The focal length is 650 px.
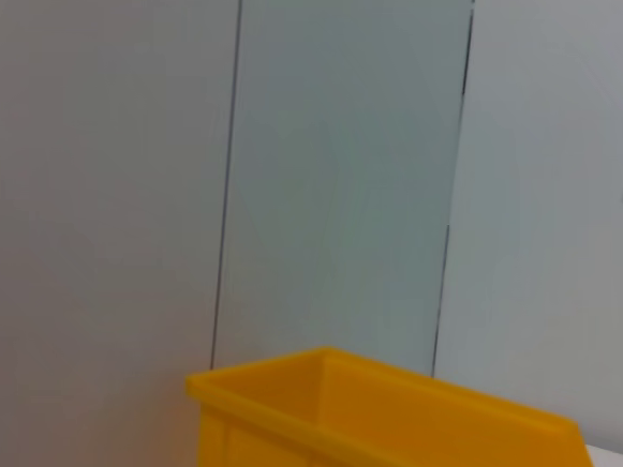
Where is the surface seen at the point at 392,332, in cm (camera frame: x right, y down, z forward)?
(8.8, 10.8, 71.0)

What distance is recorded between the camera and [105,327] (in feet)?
1.27

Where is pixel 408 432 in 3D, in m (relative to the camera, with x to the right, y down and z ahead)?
(0.066, 0.136, 0.449)

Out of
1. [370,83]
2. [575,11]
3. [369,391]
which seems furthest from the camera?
[575,11]

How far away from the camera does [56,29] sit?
1.121 feet

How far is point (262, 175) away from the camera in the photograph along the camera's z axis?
488mm

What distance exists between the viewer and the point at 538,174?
2.477 ft

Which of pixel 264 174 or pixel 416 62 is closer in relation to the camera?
pixel 264 174

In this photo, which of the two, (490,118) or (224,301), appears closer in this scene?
(224,301)

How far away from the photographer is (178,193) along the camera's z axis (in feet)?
1.38

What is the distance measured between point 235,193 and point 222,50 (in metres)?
0.10

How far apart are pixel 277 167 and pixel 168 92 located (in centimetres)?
12.0

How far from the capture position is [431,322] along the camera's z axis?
800 millimetres

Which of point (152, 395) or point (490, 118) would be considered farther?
point (490, 118)

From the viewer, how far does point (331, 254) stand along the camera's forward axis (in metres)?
0.58

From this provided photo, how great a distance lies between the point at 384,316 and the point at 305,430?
35.8cm

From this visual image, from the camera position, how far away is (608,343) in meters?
0.72

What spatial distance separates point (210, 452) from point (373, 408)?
129mm

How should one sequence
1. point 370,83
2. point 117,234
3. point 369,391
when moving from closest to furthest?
point 117,234 < point 369,391 < point 370,83

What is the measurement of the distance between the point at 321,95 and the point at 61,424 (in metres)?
0.32

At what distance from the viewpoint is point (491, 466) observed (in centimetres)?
41.4

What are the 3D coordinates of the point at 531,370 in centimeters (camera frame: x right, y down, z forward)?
(25.3, 15.8, 76.6)

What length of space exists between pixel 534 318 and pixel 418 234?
0.17 meters
